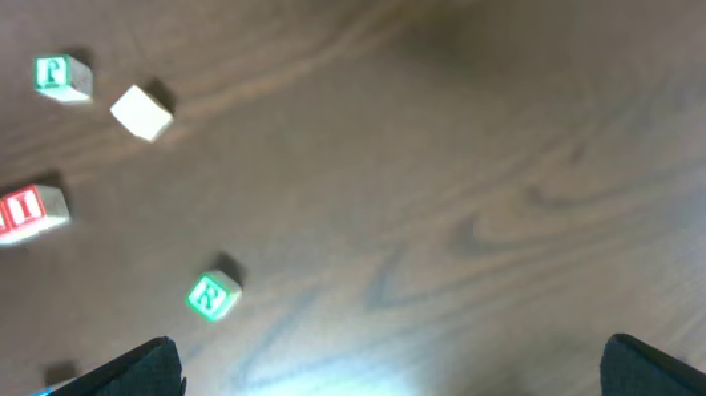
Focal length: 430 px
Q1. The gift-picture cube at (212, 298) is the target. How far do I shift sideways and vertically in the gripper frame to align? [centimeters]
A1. The gripper should go 14.2 cm to the left and 14.0 cm down.

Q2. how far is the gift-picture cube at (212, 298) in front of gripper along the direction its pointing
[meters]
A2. Approximately 0.218 m.

